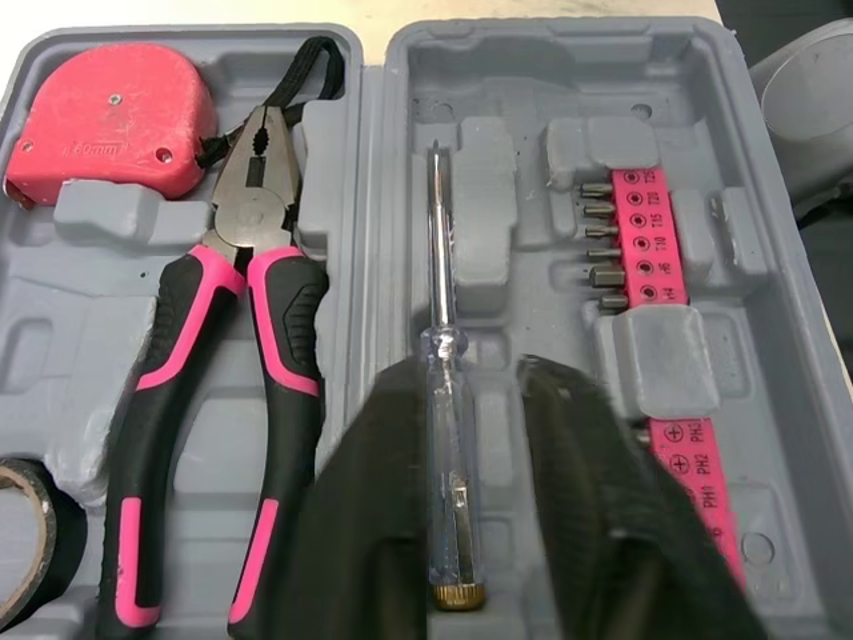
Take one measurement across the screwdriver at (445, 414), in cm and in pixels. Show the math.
Actual size ≈ 12.9 cm
Edge pixels: (429, 150), (458, 609)
Size in the image = sqrt((458 - 429)^2 + (609 - 150)^2) = 460 px
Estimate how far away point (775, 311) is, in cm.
14.6
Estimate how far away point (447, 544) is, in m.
0.12
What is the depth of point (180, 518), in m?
0.13
